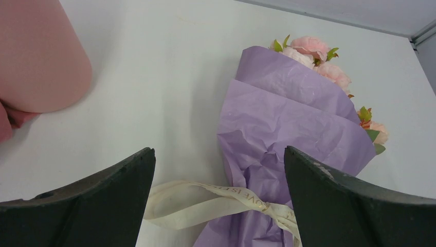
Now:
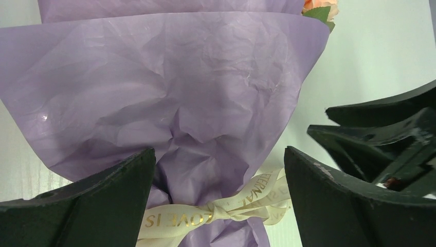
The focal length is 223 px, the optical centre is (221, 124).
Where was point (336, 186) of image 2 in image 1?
on the gripper
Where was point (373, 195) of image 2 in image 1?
on the gripper
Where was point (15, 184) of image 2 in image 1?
[131, 132]
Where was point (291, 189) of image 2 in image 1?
on the gripper
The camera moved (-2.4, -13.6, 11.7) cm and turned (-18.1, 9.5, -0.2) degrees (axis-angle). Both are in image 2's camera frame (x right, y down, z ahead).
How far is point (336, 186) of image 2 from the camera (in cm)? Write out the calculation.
Match in image 1: it moves with the camera, so can't triangulate
Estimated depth ≈ 8.2 cm
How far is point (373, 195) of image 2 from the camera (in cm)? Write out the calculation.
Match in image 1: it moves with the camera, so can't triangulate
Estimated depth ≈ 7.0 cm
